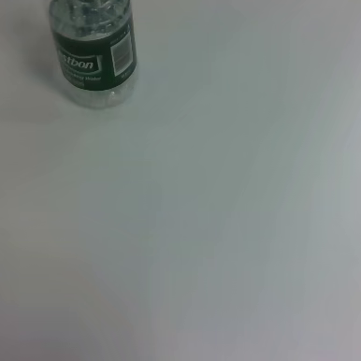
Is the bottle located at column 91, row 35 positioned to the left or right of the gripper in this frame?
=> left
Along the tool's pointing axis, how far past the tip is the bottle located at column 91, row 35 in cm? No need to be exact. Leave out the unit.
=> 28
